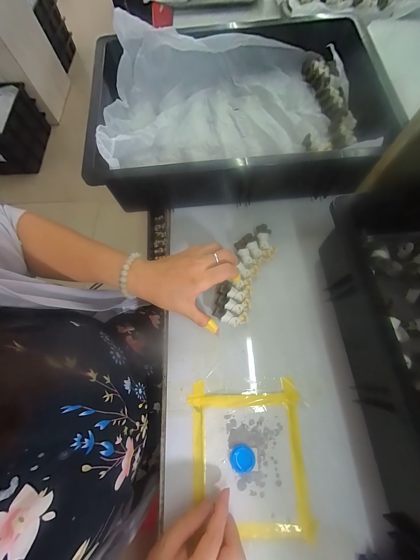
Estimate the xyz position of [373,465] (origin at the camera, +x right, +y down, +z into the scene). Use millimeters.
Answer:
(193, 221, 232)

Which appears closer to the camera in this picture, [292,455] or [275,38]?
[292,455]

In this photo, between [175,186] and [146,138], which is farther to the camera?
[146,138]

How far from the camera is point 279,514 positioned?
0.223 metres

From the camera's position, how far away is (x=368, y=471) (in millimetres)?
231

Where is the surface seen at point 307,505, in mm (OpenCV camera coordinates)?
(115, 266, 228)

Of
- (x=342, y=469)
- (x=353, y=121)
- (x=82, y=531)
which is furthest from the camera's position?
(x=353, y=121)

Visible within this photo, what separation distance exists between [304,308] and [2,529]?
36.0 centimetres

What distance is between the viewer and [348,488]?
22.9 centimetres

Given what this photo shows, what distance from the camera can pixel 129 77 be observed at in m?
0.417

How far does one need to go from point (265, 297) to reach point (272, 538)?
0.918ft

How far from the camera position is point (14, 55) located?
1.507 metres

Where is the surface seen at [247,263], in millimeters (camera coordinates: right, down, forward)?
(56, -21, 327)

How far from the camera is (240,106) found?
1.398ft

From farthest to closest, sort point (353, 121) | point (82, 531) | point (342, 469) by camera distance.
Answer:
point (353, 121) > point (342, 469) > point (82, 531)

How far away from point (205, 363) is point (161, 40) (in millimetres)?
536

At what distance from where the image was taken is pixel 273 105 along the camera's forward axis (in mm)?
403

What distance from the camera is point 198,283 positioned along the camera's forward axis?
25.6 cm

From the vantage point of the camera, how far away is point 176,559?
187 millimetres

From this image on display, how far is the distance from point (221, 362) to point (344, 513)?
219 millimetres

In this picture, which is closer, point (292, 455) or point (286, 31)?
point (292, 455)

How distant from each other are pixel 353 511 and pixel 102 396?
0.312 meters

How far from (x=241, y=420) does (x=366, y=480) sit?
6.08 inches
